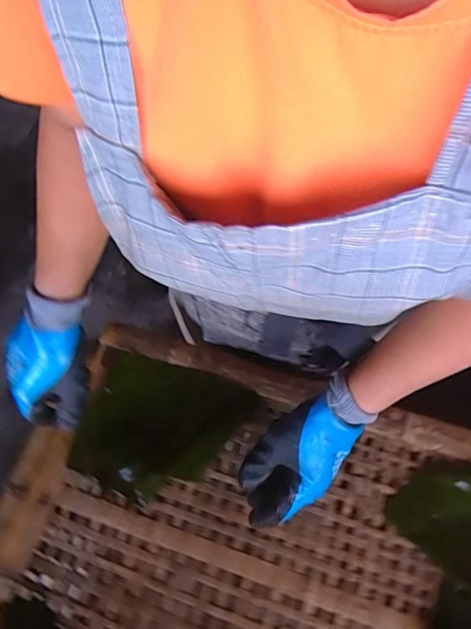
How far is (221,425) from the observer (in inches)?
22.78

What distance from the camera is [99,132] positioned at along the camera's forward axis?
0.856ft

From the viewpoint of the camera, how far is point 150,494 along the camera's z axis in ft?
1.771

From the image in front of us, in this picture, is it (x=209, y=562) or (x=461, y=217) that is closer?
(x=461, y=217)

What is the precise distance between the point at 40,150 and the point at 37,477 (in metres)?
0.370

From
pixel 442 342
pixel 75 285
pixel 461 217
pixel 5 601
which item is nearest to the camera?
pixel 461 217

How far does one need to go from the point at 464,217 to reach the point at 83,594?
0.542 meters

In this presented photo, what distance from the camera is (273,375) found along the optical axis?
0.612 metres

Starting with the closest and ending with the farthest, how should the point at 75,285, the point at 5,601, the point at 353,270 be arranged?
the point at 353,270
the point at 75,285
the point at 5,601

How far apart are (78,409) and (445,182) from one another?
0.428 metres

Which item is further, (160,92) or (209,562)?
(209,562)

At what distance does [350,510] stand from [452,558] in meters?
0.116

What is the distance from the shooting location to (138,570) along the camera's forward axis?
1.704 feet

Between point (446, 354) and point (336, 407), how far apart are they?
0.105 metres

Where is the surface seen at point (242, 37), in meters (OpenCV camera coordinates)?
(0.003, -0.119, 0.206)

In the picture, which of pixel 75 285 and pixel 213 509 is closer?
pixel 75 285

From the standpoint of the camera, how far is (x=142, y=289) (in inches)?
56.99

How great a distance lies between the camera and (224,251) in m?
0.247

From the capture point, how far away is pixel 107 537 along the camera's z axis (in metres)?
0.539

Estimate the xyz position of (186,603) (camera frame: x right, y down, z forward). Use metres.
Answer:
(-0.052, 0.308, 0.512)

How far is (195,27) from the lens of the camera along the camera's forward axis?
209 mm

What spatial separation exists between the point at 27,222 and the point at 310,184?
164.4 centimetres

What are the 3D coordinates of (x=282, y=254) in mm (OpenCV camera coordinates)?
(24, -30, 244)
